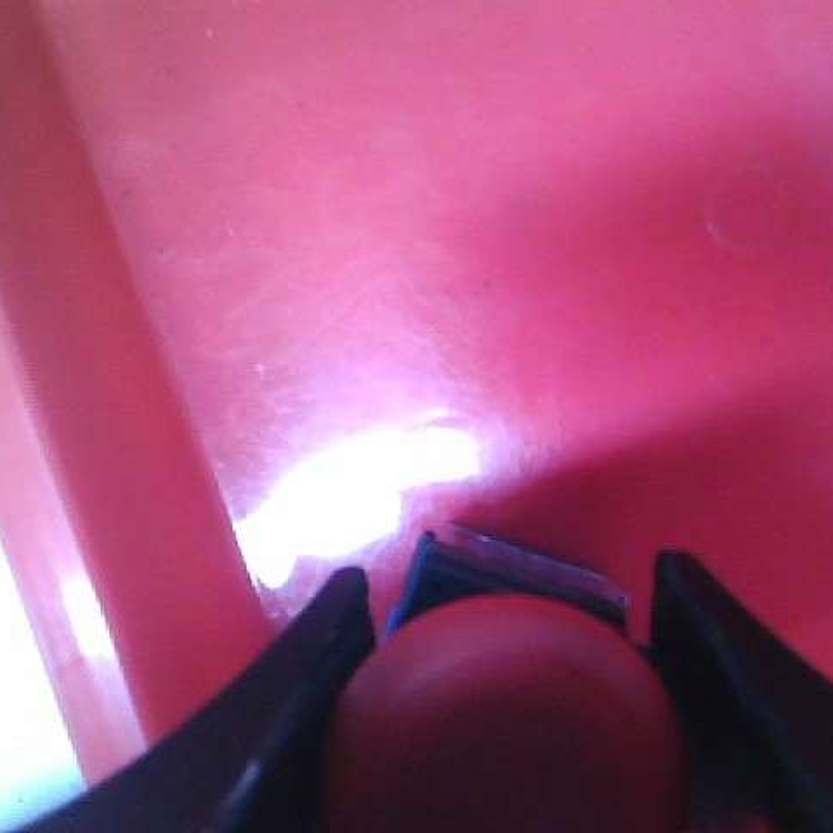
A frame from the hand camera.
distance camera the red button
Tell me briefly. -> The red button lies at roughly 8.3cm from the camera.
